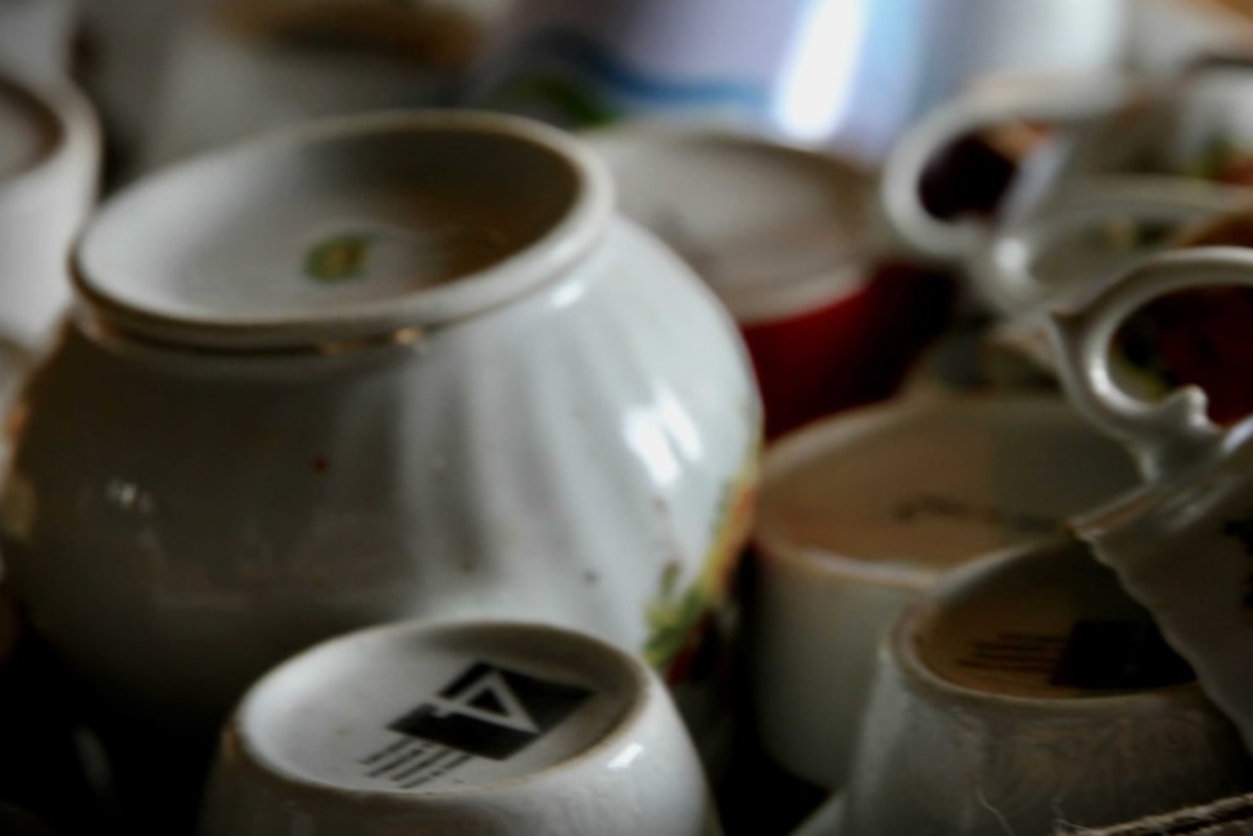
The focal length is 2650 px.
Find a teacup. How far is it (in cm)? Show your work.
Location: (372, 413)
Edges: (11, 474), (744, 357)
Apparent size = √((744 − 11)² + (474 − 357)²) = 742 px
Real size ≈ 10.3 cm
Distance = focal length × real size / apparent size = 2650 × 10.3 / 742 = 36.8 cm
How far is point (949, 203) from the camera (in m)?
0.536
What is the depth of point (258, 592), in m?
0.359
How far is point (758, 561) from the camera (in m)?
0.406
